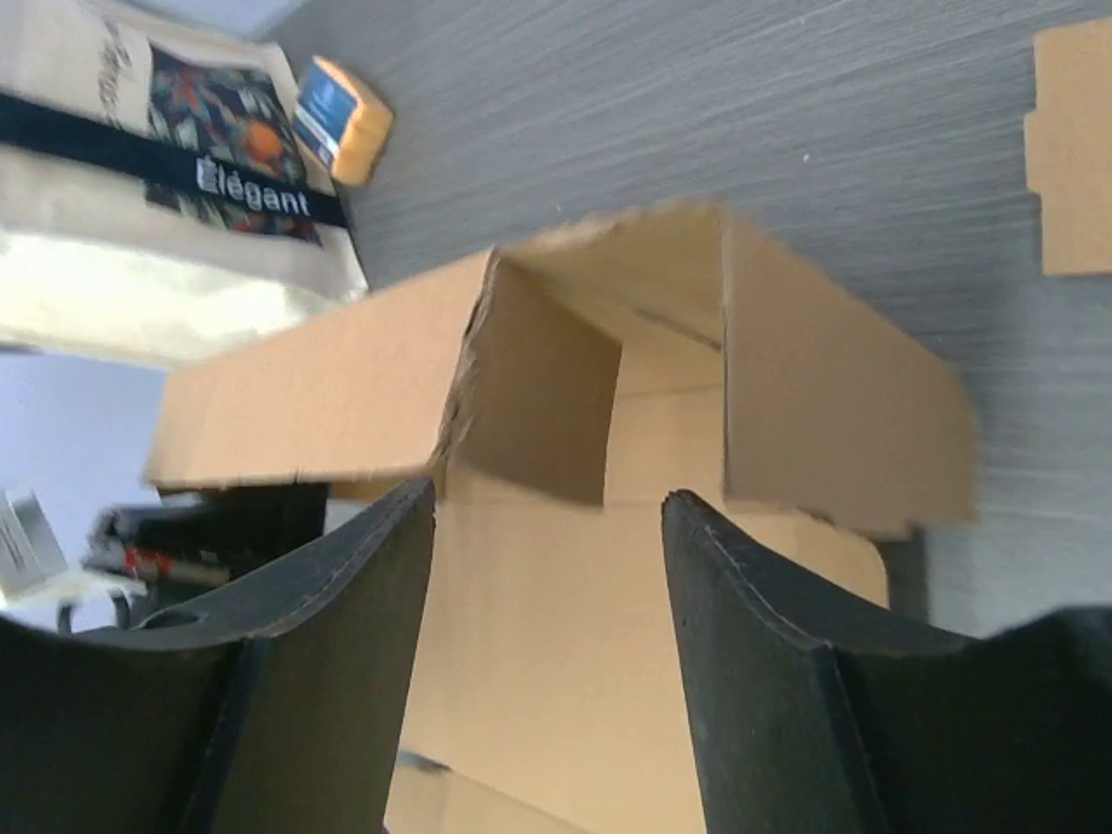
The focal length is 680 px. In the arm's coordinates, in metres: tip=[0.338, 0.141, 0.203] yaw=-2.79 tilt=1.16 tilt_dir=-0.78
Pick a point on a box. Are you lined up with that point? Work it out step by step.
Box: at (596, 365)
Going straight down, the gripper lands at: (861, 496)
Offset right in the picture ~ -0.029 m
Offset up in the picture ~ 0.039 m
Picture right, in the arm's axes = (cos(yaw), sin(yaw)) = (cos(-2.79), sin(-2.79)) = (-0.939, -0.344)
Picture up, in the arm's axes = (-sin(yaw), cos(yaw)) = (0.344, -0.939)
Move = offset right * picture right + offset up * picture up = -0.029 * (-0.939, -0.344) + 0.039 * (0.344, -0.939) = (0.041, -0.027) m
Target = tip + move = (0.338, 0.141) + (0.041, -0.027) = (0.379, 0.114) m
Distance to move = sqrt(0.041**2 + (-0.027)**2) = 0.049 m
Lined up (within 0.02 m)? 0.049 >= 0.02, so no
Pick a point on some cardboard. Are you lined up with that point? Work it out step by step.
Cardboard: at (1067, 129)
Going straight down, the gripper lands at: (861, 496)
Offset right in the picture ~ 0.080 m
Offset up in the picture ~ 0.120 m
Picture right, in the arm's axes = (cos(yaw), sin(yaw)) = (cos(-2.79), sin(-2.79)) = (-0.939, -0.344)
Picture up, in the arm's axes = (-sin(yaw), cos(yaw)) = (0.344, -0.939)
Move = offset right * picture right + offset up * picture up = 0.080 * (-0.939, -0.344) + 0.120 * (0.344, -0.939) = (-0.034, -0.140) m
Target = tip + move = (0.338, 0.141) + (-0.034, -0.140) = (0.304, 0.001) m
Distance to move = sqrt((-0.034)**2 + (-0.140)**2) = 0.144 m
Lined up (within 0.02 m)? 0.144 >= 0.02, so no
